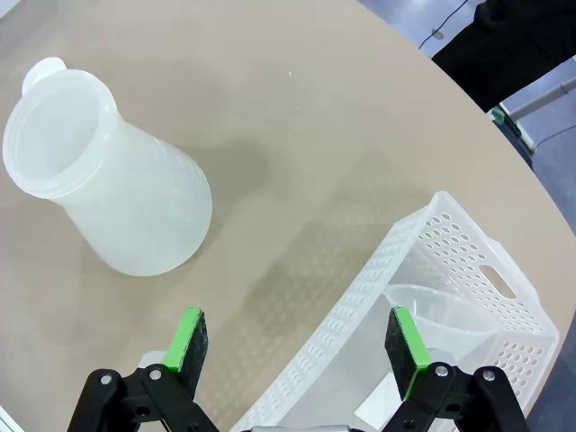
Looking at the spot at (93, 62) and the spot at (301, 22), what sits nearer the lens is the spot at (93, 62).
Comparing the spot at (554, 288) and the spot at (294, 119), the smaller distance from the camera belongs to the spot at (294, 119).
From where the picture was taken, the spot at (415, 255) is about 11.3 inches away.
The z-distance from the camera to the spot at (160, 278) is 9.6 inches.
